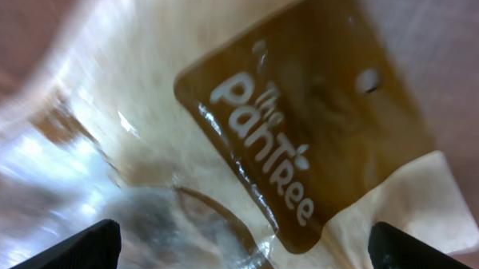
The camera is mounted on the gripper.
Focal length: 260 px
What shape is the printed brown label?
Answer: Roughly rectangular, with rounded corners
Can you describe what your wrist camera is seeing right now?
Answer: A shiny, crinkled plastic package fills much of the view, with a brown label reading 'the PanTree' in pale letters. The dark tips of a gripper show at the bottom left and bottom right. The background is brownish and blurry.
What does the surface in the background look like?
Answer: It looks like a dark, brownish surface, though it's blurred.
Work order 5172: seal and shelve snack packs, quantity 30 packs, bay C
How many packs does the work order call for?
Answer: The work order calls for 30 packs.
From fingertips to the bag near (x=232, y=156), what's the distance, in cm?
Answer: 3.0 cm
